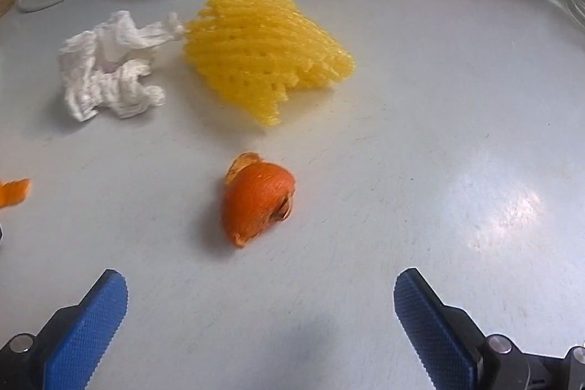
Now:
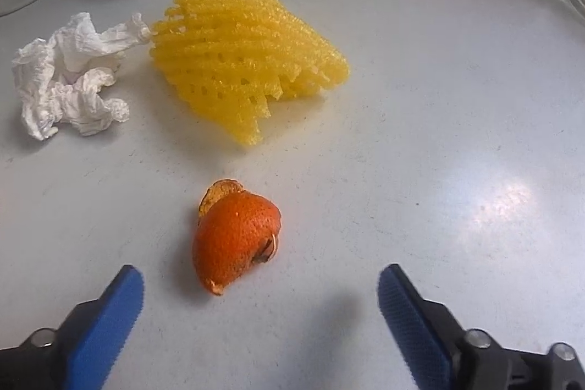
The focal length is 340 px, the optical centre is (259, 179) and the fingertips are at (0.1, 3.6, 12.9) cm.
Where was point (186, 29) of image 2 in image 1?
[216, 28]
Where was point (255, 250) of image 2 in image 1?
[273, 207]
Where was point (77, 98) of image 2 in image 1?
[117, 84]
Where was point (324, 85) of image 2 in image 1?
[333, 78]
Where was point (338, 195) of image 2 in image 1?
[344, 169]
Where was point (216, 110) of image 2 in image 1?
[242, 96]
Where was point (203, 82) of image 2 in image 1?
[231, 72]
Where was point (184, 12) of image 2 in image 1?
[215, 14]
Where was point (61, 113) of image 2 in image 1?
[101, 98]
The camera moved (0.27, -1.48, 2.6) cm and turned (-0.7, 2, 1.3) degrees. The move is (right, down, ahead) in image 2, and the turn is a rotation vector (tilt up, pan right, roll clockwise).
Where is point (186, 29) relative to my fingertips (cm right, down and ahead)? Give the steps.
Match in image 1: (216, 28)
Lens distortion: too large to triangulate
Depth ≈ 14.6 cm
Right of the camera ≈ -3.5 cm
Down from the camera ≈ -7.1 cm
From the fingertips = (right, down, depth) − fingertips = (-3.5, -7.1, 14.6) − (0.1, 3.6, 12.9) = (-3.6, -10.7, 1.7) cm
Between the fingers? no
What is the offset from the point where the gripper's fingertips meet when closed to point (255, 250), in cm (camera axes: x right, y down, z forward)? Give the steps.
Match in image 1: (273, 207)
Lens distortion: small
Corrected for the turn = (273, 207) rotated by (0.7, -2, -1.3) degrees = (262, 203)
Disparity in y = 203 − 250 = -47 px
Pixels from centre = 203 − 179 = 24 px
Depth = (focal length × move down − pixels from centre × move ahead) / disparity = (340 × (-1.48) − 24 × 2.6) / (-47) = (-503.2 − 62.4) / (-47) = -565.6 / (-47) = 12.0 cm
Right of the camera = (x − centre x) × depth / focal length = (255 − 259) × 12.0 / 340 = -0.1 cm
Down from the camera = (y − centre y) × depth / focal length = (250 − 179) × 12.0 / 340 = 2.5 cm
From the fingertips = (right, down, depth) − fingertips = (-0.1, 2.5, 12.0) − (0.1, 3.6, 12.9) = (-0.2, -1.1, -0.9) cm
Between the fingers? maybe
